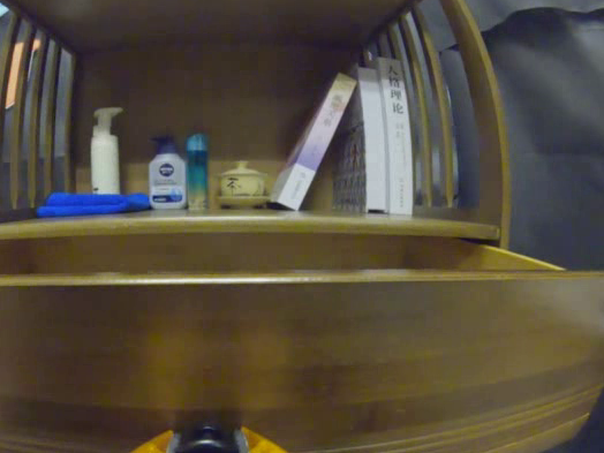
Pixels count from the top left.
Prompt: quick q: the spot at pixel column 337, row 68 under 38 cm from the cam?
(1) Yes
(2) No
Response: 2

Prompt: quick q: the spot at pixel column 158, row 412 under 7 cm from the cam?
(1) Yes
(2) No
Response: 2

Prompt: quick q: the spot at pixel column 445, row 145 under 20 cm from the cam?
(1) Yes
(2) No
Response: 2

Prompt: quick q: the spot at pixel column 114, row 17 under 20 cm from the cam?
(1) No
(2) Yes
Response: 1

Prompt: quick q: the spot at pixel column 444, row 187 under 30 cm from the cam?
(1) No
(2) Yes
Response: 1

